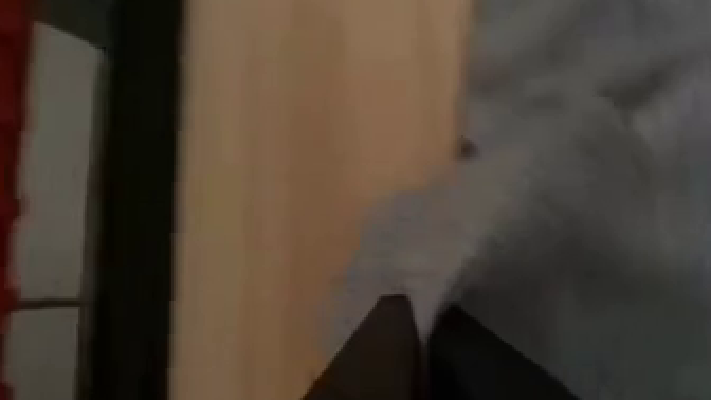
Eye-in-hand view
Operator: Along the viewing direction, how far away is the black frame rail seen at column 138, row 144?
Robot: The camera is 25.1 centimetres from the black frame rail seen at column 138, row 144.
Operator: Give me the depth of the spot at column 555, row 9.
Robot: Roughly 18.8 centimetres from the viewpoint.
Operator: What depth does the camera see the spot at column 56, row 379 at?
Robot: 23.4 centimetres.
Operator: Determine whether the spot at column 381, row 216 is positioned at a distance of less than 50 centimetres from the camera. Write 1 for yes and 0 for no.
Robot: 1
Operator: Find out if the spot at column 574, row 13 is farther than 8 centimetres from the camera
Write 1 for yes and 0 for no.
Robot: 1
